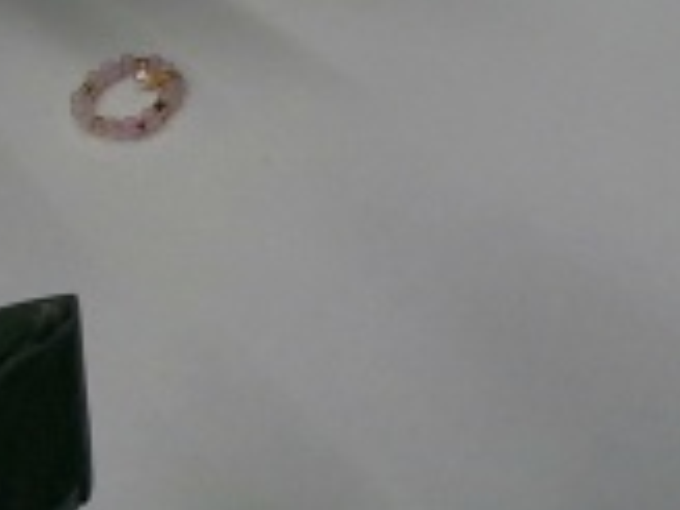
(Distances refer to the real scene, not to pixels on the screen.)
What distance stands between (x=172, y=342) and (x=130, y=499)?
0.031 metres

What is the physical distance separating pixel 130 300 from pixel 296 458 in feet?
0.164

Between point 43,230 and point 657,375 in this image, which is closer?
point 657,375

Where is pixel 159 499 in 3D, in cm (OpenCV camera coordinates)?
(-2.9, 3.9, 14.7)

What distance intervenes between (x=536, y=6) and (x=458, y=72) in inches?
1.15

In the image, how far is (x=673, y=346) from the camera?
5.77 inches

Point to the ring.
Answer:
[126, 93]

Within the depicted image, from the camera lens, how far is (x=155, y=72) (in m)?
0.222

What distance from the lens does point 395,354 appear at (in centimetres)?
15.7

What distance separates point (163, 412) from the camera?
15.8 centimetres

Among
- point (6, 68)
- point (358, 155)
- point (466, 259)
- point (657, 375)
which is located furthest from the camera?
point (6, 68)

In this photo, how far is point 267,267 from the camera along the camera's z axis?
0.175m

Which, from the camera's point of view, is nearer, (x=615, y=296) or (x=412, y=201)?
(x=615, y=296)

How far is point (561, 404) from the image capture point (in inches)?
5.67

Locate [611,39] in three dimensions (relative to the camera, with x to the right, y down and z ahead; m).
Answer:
(0.062, -0.049, 0.200)

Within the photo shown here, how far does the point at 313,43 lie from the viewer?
218 mm

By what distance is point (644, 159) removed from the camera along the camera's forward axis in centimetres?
17.4

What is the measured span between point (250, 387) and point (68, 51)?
0.120 metres
